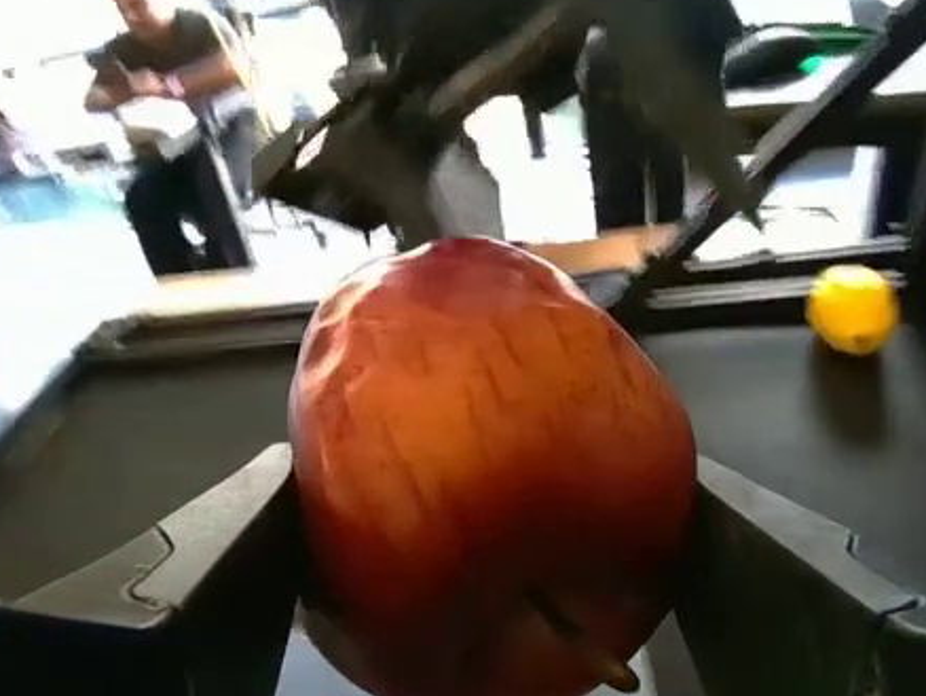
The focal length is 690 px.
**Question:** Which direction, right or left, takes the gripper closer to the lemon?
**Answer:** right

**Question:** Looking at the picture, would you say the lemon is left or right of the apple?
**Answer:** right

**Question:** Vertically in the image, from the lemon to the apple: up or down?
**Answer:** down

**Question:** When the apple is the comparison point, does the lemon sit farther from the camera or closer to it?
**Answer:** farther

